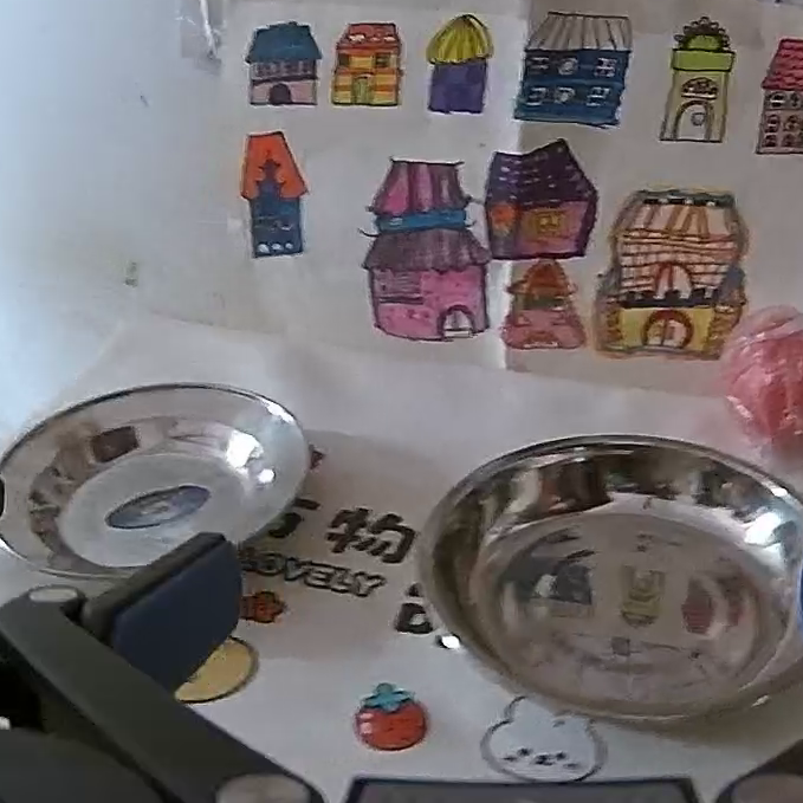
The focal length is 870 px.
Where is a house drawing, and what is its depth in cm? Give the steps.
Pixel: (572, 56)
Opposite edges: (525, 60), (625, 77)
Size in the image = sqrt((625 - 525)^2 + (77 - 60)^2) = 101 px
True size: about 5.5 cm
Distance = focal length * true size / size in the image = 870 * 5.5 / 101 = 47.4 cm
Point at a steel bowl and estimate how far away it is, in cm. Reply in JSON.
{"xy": [626, 580], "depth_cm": 35.2}
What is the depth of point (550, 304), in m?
0.511
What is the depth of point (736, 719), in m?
0.290
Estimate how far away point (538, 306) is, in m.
0.513
